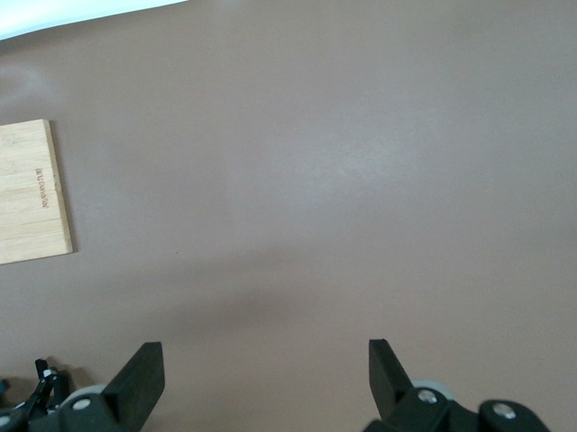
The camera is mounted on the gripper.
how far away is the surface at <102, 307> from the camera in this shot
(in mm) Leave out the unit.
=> 627
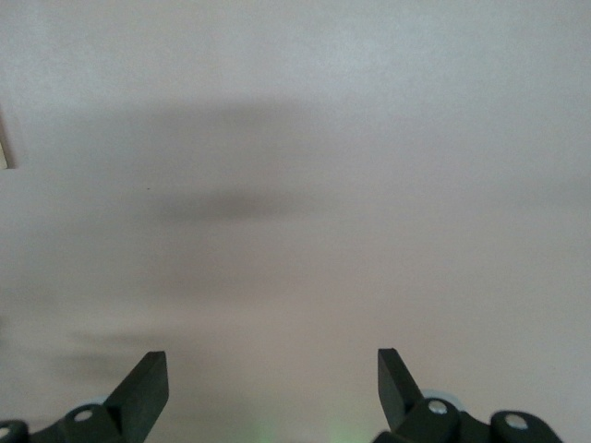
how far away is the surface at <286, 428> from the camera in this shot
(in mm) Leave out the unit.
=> 643
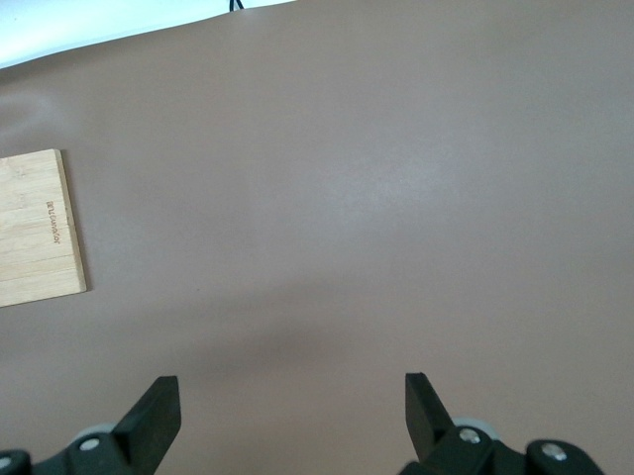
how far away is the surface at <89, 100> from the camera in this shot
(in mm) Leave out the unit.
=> 631
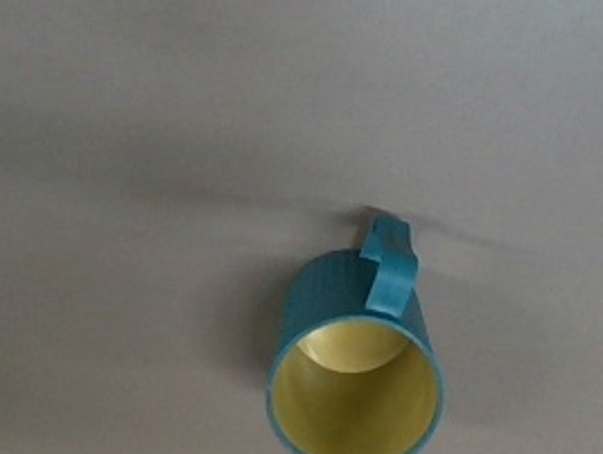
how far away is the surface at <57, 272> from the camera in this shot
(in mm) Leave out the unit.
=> 496
